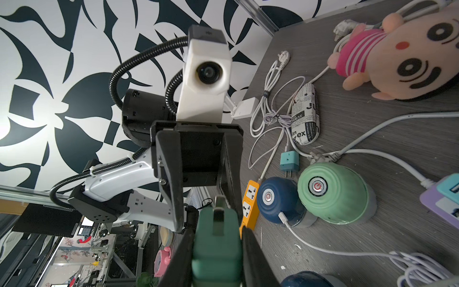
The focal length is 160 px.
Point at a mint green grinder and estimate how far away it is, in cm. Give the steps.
Location: (335, 193)
Edges: (324, 220), (350, 169)
Apparent size = √((350 - 324)² + (220 - 169)²) = 57 px
Physical size ≈ 8.0 cm
Depth = focal length × physical size / apparent size = 160 × 8.0 / 57 = 22.5 cm
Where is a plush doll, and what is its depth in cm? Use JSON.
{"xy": [405, 57], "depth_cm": 22.6}
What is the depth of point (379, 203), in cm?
26.7
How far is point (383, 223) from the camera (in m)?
0.26
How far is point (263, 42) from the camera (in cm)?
71.5
